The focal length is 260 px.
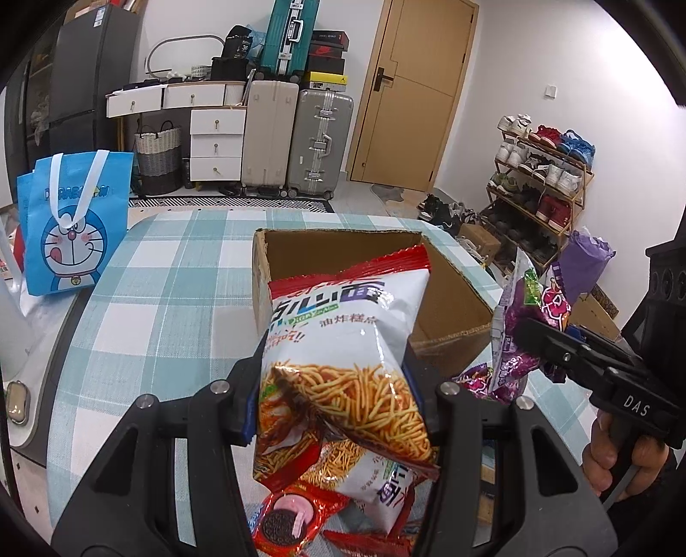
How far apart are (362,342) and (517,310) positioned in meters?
0.132

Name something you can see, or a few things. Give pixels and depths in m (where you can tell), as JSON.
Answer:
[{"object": "blue cartoon tote bag", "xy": [73, 223]}, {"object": "open cardboard box", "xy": [449, 309], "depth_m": 0.323}, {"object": "table", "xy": [172, 291], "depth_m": 0.359}, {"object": "shoe rack", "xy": [540, 180], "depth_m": 1.364}, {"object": "wooden door", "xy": [411, 99], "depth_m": 2.131}, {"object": "red cookie pack", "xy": [292, 519]}]

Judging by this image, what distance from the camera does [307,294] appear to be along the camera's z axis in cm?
10.6

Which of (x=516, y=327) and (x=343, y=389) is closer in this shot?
(x=343, y=389)

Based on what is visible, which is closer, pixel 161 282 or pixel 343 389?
pixel 343 389

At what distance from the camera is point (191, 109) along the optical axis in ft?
4.870

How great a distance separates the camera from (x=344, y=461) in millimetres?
184

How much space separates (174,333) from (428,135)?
2.848 metres

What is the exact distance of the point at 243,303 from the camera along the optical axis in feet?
1.239

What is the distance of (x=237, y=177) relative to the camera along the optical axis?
74.69 inches

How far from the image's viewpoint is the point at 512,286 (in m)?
0.157

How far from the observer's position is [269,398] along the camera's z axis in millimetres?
74

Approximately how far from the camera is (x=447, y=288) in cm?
33.0

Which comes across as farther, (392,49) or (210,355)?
(392,49)

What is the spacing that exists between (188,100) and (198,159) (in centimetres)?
48.9

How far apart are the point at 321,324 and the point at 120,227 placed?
596mm

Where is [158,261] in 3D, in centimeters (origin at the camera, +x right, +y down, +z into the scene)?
(-32.1, -1.3, 40.4)

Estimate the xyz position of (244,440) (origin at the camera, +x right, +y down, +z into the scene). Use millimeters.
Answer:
(-26, 49, 60)
